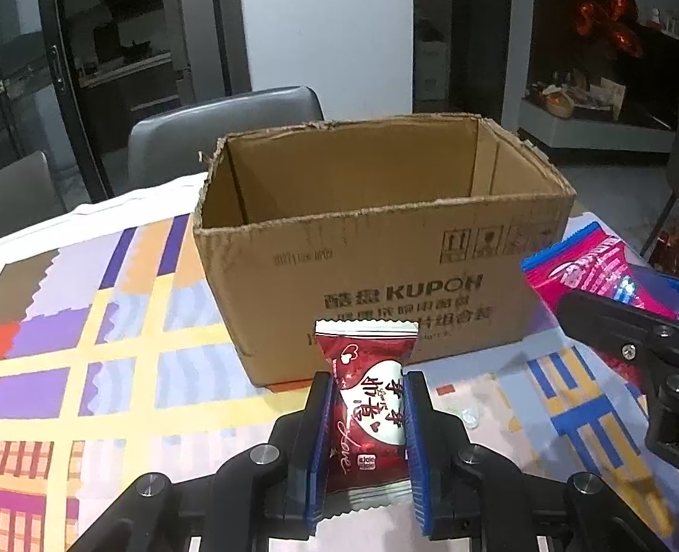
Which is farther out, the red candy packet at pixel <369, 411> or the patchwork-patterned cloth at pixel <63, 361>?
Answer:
patchwork-patterned cloth
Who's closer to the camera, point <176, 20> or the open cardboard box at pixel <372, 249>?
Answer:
open cardboard box at pixel <372, 249>
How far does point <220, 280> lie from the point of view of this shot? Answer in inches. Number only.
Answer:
8.2
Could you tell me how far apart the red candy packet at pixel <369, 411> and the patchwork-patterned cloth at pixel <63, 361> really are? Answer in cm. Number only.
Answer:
37.5
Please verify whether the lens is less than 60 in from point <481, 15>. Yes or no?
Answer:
no
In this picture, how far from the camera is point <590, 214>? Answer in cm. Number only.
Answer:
43.7
